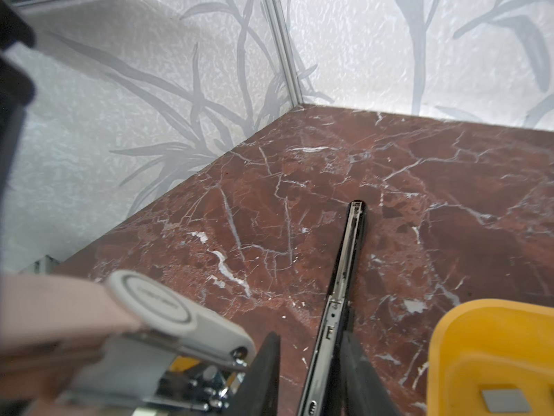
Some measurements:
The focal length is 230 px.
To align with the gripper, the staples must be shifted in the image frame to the left.
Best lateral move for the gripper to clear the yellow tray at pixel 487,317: left.
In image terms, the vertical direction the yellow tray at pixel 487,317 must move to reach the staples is down.
